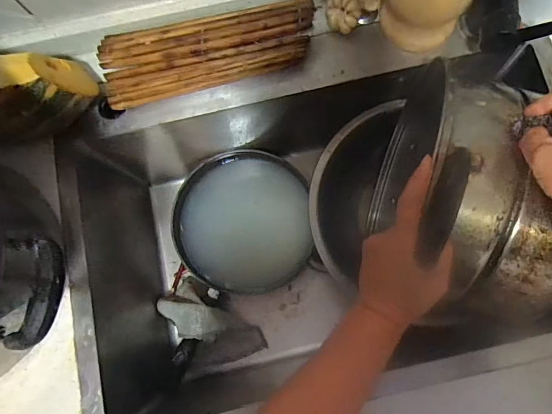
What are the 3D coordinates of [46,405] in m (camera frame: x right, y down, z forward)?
(-0.261, 0.228, 0.470)

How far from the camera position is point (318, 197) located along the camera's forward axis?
1.859ft

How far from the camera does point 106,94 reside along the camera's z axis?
51.1 cm

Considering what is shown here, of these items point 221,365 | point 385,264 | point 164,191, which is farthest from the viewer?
point 164,191

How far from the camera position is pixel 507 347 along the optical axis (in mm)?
409

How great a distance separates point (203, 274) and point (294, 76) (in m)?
0.334

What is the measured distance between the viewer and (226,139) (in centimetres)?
65.0

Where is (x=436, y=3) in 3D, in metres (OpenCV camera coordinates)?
(0.168, -0.213, 0.387)

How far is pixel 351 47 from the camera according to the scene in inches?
19.48

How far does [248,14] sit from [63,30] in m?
0.228

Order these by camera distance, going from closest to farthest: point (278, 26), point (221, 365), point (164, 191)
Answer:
1. point (278, 26)
2. point (221, 365)
3. point (164, 191)

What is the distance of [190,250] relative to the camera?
0.623 metres

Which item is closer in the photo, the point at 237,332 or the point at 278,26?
the point at 278,26

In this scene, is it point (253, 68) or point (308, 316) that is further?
point (308, 316)

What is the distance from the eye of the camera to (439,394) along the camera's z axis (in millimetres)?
412

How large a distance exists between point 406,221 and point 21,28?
0.501 metres

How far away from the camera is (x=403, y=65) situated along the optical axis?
0.487 metres

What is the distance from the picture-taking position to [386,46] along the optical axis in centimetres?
49.2

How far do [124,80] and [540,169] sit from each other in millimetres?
462

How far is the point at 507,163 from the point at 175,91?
15.28 inches

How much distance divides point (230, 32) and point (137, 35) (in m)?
0.111

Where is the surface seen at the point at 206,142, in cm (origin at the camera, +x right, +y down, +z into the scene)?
(-11.4, -10.8, 65.8)

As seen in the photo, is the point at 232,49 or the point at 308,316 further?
the point at 308,316
